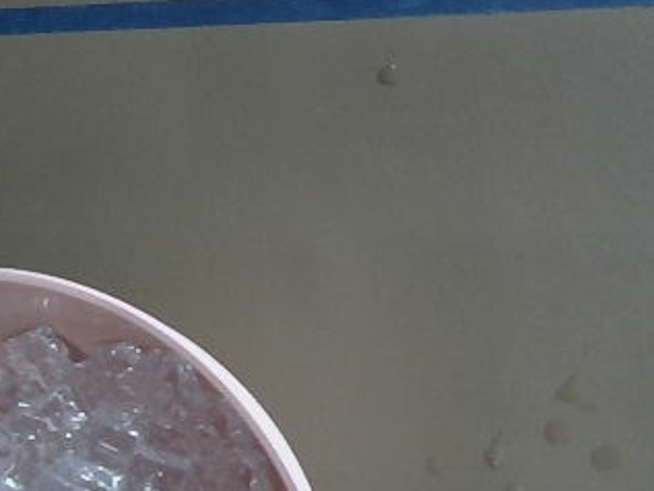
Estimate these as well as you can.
<question>Estimate depth: the spot at pixel (549, 133).
Options: 70 cm | 15 cm | 151 cm | 33 cm</question>
<answer>33 cm</answer>
<question>Along the viewing direction, how far away is the spot at pixel (500, 54)?
Options: 11 cm | 33 cm | 16 cm | 23 cm</question>
<answer>33 cm</answer>
<question>How far into the scene is the spot at pixel (483, 265), counting from the camera?
Options: 58 cm | 11 cm | 33 cm | 19 cm</question>
<answer>33 cm</answer>
<question>At what distance from the camera does the spot at pixel (87, 320) appear?
Options: 31 cm | 14 cm | 142 cm | 66 cm</question>
<answer>31 cm</answer>
<question>How far away does the spot at pixel (186, 182) sit from the point where this was shot?
Options: 17 cm | 35 cm</question>
<answer>35 cm</answer>
<question>what is distance of the spot at pixel (324, 3) to the camera
Options: 34 cm | 16 cm</question>
<answer>34 cm</answer>
<question>Tell me the distance between the camera and the spot at pixel (341, 13).
Options: 13 cm | 54 cm | 21 cm | 34 cm</question>
<answer>34 cm</answer>
